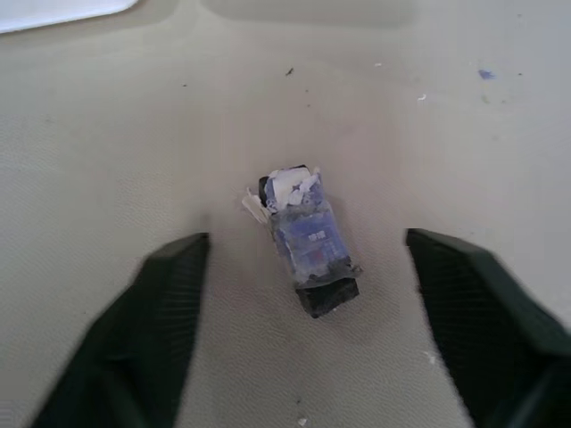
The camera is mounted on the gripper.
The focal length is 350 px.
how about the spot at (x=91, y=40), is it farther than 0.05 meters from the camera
yes
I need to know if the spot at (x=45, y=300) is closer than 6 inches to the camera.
yes
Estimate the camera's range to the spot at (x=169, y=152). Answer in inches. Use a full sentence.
Looking through the camera, the spot at (x=169, y=152) is about 4.3 inches away.
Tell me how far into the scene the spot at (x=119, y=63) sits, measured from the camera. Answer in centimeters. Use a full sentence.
Seen from the camera, the spot at (x=119, y=63) lies at a depth of 11.5 centimeters.
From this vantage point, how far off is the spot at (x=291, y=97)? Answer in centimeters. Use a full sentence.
The estimated depth of the spot at (x=291, y=97) from the camera is 12.1 centimeters.
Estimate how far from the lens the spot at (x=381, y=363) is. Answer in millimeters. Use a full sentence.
The distance between the lens and the spot at (x=381, y=363) is 94 millimeters.
